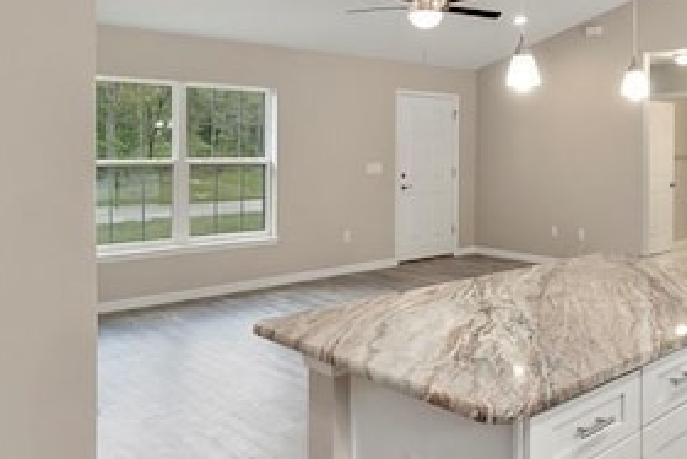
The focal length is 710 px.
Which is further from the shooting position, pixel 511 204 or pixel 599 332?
pixel 511 204

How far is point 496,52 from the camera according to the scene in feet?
27.0

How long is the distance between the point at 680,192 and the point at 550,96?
7.79ft

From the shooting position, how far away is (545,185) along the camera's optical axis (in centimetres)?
817

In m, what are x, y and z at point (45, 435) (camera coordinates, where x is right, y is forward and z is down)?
(-1.14, 3.26, 0.80)

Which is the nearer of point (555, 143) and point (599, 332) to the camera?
point (599, 332)

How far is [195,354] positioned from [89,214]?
2.14 meters

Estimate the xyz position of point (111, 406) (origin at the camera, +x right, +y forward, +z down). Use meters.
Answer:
(-1.20, 4.34, 0.94)

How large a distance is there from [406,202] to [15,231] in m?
5.73

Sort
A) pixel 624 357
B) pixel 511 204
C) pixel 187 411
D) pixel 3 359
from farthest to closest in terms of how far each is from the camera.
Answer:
pixel 511 204, pixel 187 411, pixel 3 359, pixel 624 357

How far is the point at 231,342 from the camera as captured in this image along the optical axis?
547 centimetres

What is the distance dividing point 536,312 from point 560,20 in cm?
608

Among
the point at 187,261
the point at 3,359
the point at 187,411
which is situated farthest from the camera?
the point at 187,261

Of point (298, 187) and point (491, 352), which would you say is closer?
point (491, 352)

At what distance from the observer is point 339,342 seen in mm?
1932

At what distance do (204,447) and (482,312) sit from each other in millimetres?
1984

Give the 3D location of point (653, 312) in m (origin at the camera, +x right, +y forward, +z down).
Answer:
(0.97, 2.09, 0.26)

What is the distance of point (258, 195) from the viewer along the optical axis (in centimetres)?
739

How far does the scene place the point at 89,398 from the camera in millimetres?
3345

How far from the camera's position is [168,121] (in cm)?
678

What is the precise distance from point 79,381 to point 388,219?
209 inches

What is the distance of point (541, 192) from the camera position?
325 inches

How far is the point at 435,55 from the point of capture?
8.05 metres
